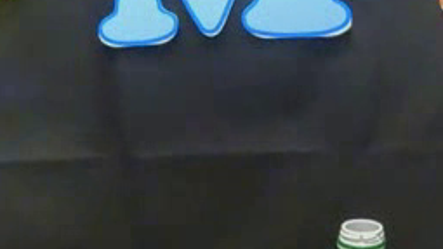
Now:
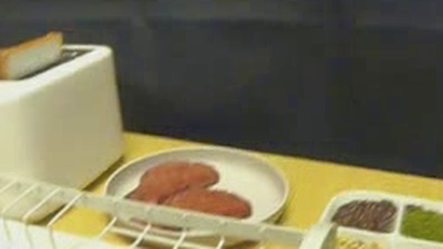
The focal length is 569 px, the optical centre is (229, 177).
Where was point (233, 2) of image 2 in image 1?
[20, 139]
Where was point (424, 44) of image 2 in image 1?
[200, 166]
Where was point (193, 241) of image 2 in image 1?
out of view
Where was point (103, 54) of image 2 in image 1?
out of view
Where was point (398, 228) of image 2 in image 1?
out of view
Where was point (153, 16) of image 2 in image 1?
out of view
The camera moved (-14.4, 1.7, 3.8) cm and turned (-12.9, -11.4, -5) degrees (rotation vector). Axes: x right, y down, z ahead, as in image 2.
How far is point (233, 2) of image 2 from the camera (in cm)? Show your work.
In image 1: (20, 139)
Lens distortion: too large to triangulate
Depth: about 80.2 cm
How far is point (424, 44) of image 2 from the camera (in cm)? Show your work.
In image 1: (200, 166)
Lens distortion: too large to triangulate
Depth: about 74.5 cm
